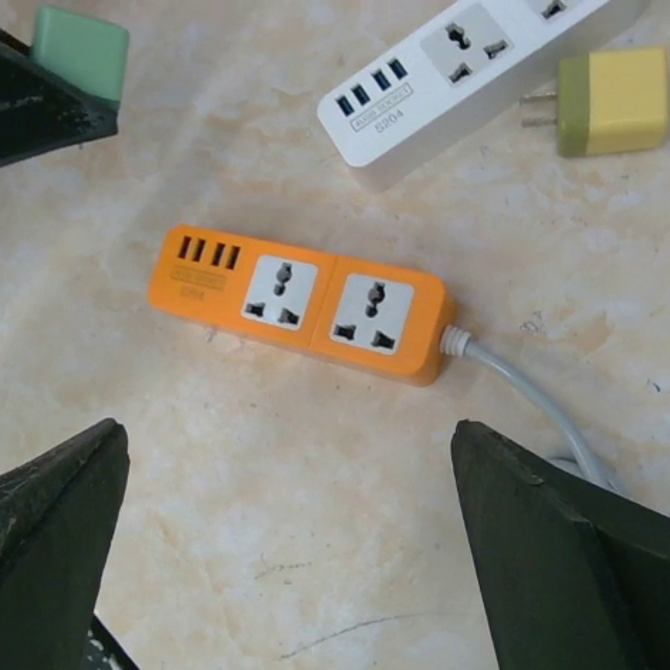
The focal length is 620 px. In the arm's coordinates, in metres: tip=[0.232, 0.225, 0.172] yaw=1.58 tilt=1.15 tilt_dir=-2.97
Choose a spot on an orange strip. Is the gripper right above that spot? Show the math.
Orange strip: pixel (305, 303)
Spot straight below the gripper: (415, 467)
Offset right in the picture ~ -0.044 m
Offset up in the picture ~ 0.077 m
Picture right, in the arm's axes = (cos(yaw), sin(yaw)) = (cos(1.58), sin(1.58)) = (-0.009, 1.000)
Picture up, in the arm's axes = (-sin(yaw), cos(yaw)) = (-1.000, -0.009)
Move = offset right * picture right + offset up * picture up = -0.044 * (-0.009, 1.000) + 0.077 * (-1.000, -0.009) = (-0.077, -0.045) m
Target = tip + move = (0.232, 0.225) + (-0.077, -0.045) = (0.155, 0.180) m
Distance to move = sqrt((-0.077)**2 + (-0.045)**2) = 0.089 m
Lined up (within 0.02 m)? 0.089 >= 0.02, so no
